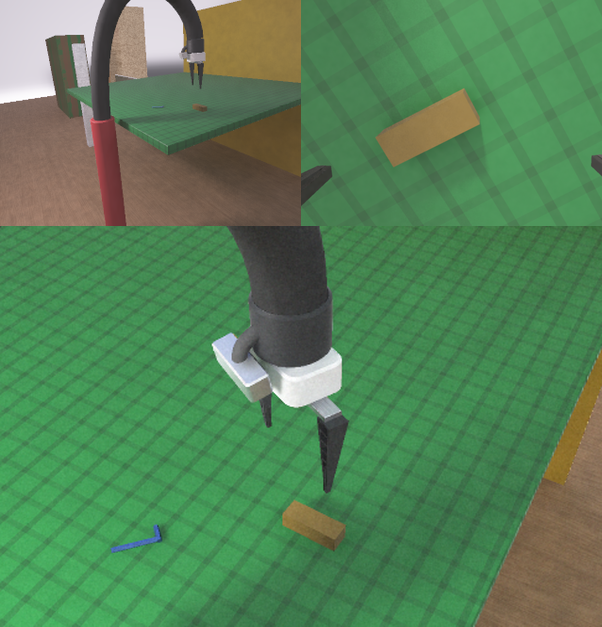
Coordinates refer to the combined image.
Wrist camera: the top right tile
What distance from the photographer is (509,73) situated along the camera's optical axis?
21.0 cm

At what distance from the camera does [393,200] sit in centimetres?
23.8

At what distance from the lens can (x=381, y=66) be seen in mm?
216

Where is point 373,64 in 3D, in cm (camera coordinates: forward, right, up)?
(21.6, -5.3, 3.3)

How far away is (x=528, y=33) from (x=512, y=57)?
0.062ft

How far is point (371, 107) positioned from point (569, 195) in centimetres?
15.9

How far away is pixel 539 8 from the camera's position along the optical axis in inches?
7.81

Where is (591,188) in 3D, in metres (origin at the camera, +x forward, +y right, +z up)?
(0.224, 0.104, -0.056)

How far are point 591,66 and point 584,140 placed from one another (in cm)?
5.3

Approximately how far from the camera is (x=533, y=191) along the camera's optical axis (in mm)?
228

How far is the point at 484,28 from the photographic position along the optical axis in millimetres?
204

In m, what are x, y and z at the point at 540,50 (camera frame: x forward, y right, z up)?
(0.204, 0.060, 0.042)

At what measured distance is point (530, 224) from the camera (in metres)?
0.234

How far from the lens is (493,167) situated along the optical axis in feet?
0.742

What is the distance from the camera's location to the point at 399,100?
22.0 centimetres
